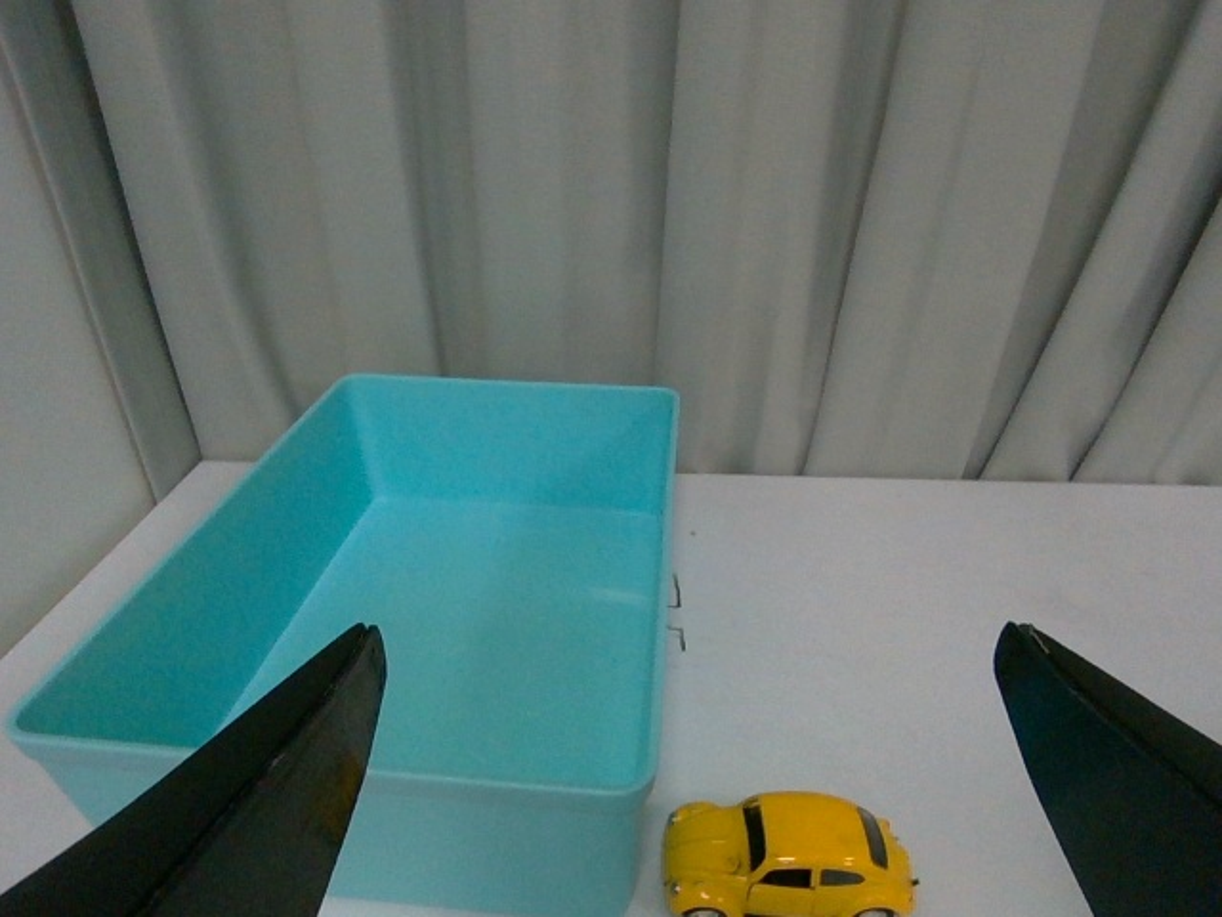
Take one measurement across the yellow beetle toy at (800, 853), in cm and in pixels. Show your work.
Real size ~ 10.1 cm
Endpoints: (663, 853), (907, 853)
Size in the image = 907 - 663 = 244 px
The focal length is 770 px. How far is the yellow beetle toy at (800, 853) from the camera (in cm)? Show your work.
Distance from the camera = focal length * real size / size in the image = 770 * 10.1 / 244 = 31.9 cm
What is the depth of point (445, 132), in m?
0.49
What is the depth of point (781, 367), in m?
0.56
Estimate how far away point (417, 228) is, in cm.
51.1
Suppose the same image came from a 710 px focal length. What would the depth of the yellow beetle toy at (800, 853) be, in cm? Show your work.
Distance from the camera = focal length * real size / size in the image = 710 * 10.1 / 244 = 29.4 cm
